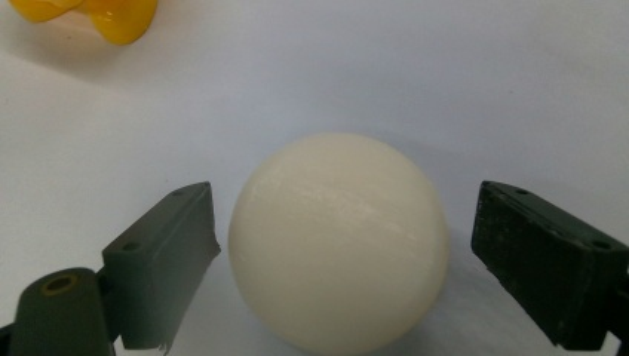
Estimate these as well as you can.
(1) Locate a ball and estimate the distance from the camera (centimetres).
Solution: <337, 241>, 9.1 cm
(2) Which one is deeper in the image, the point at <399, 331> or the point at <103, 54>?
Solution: the point at <103, 54>
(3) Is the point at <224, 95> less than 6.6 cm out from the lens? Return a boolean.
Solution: false
